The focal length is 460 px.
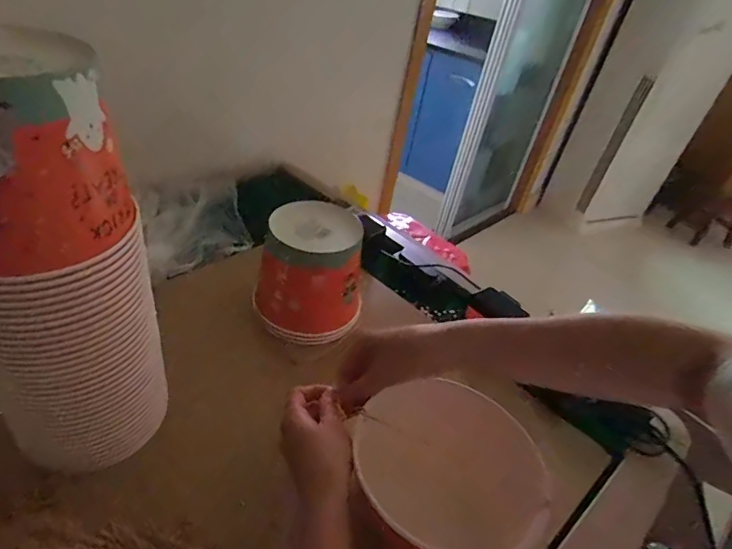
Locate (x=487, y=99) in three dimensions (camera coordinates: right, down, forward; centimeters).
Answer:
(48.1, -71.2, 193.1)

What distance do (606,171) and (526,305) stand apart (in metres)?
0.846

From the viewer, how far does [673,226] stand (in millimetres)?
2494

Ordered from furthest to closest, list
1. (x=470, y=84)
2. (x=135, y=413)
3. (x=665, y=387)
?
(x=470, y=84) > (x=135, y=413) > (x=665, y=387)

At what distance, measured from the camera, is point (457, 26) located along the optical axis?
94.09 inches

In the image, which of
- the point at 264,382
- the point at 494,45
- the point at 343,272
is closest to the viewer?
the point at 343,272

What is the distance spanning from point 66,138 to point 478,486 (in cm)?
43.3

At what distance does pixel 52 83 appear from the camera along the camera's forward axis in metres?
0.257

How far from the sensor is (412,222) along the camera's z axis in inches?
48.81

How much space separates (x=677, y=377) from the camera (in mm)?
406

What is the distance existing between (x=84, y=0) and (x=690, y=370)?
1.166m

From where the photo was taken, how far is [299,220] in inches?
24.38

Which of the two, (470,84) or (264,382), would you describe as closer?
(264,382)

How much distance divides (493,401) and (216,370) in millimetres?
410

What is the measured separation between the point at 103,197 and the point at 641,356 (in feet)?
1.482

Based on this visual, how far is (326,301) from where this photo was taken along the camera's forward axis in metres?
0.625

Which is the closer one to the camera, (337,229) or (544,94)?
(337,229)

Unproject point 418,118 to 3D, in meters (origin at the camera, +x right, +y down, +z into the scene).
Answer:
(0.261, -0.820, 2.451)

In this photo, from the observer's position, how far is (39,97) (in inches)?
10.06

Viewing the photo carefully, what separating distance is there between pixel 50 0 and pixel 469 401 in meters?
1.070

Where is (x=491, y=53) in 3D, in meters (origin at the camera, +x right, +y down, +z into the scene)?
(0.493, -0.895, 1.921)

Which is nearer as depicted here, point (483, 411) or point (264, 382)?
point (483, 411)

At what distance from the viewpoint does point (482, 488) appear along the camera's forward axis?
427 mm
